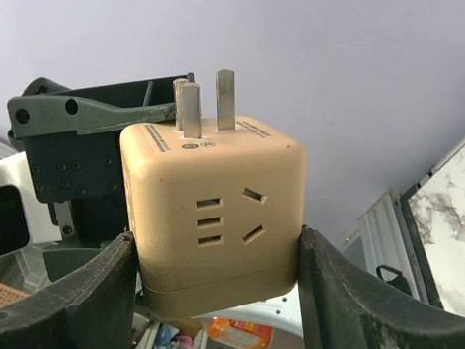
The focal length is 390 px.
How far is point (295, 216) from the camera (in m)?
0.127
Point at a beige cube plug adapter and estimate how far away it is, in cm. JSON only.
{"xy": [215, 187], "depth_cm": 11.4}
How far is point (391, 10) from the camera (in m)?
0.538
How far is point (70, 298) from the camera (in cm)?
8.3
